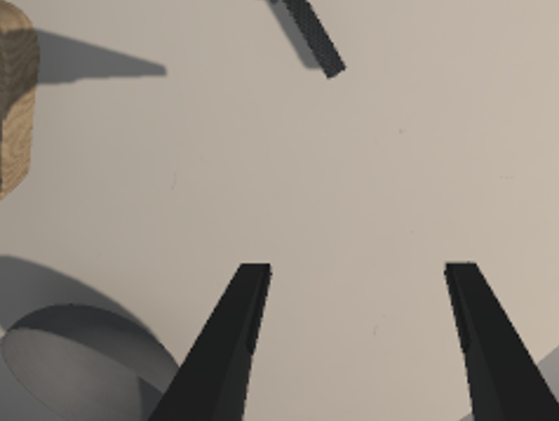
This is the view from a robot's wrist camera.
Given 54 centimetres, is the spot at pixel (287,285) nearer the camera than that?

Yes

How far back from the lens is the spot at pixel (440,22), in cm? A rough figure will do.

Roughly 19 centimetres

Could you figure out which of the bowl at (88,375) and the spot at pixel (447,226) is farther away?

The bowl at (88,375)

